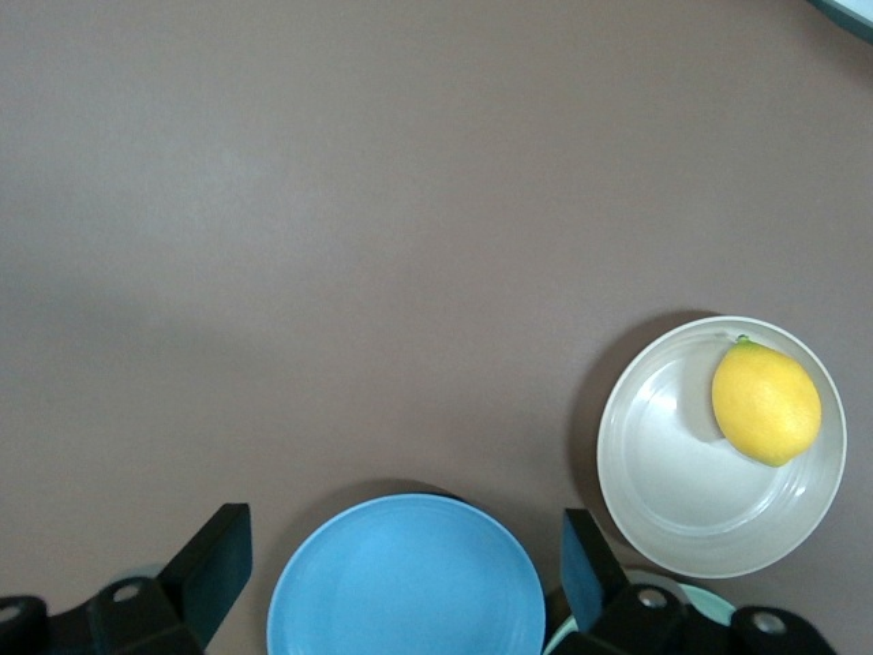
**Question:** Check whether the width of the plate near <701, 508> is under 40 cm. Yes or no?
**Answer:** yes

